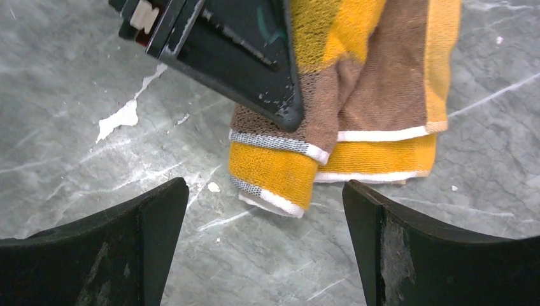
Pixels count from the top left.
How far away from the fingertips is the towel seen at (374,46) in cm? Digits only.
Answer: 11.4
